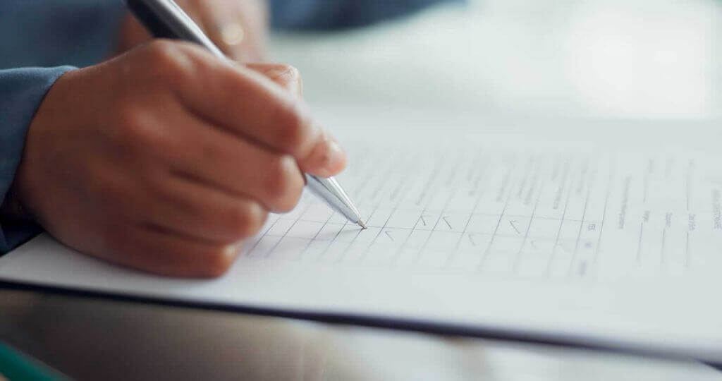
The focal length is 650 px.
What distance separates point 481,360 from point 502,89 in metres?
0.37

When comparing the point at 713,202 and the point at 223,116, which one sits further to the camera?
the point at 713,202

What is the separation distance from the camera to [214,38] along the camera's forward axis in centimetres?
65

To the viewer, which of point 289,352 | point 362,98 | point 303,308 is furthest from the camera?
point 362,98

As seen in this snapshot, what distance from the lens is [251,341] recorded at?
330 mm

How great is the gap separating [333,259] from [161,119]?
0.10 meters

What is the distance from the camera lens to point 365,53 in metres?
0.77

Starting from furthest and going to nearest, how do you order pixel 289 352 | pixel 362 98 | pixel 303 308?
pixel 362 98 → pixel 289 352 → pixel 303 308

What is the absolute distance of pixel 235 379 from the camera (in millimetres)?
305

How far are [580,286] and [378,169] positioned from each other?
0.62 ft

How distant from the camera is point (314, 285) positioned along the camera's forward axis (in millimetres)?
289

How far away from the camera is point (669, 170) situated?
1.36 feet

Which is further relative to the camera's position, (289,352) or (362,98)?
(362,98)

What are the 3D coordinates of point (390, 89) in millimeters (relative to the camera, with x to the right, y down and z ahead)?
(30, -102, 664)

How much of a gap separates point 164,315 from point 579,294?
0.21m

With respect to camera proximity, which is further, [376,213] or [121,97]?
[376,213]

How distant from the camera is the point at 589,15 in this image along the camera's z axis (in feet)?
3.07

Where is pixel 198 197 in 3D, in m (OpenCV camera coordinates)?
(-0.07, 0.00, 0.28)

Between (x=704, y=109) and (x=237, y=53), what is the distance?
44 centimetres

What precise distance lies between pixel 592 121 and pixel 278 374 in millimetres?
338

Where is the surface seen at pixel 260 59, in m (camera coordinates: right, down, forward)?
(-0.10, -0.14, 0.68)

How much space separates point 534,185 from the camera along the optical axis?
40 cm

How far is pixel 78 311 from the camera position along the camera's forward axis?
1.11 feet
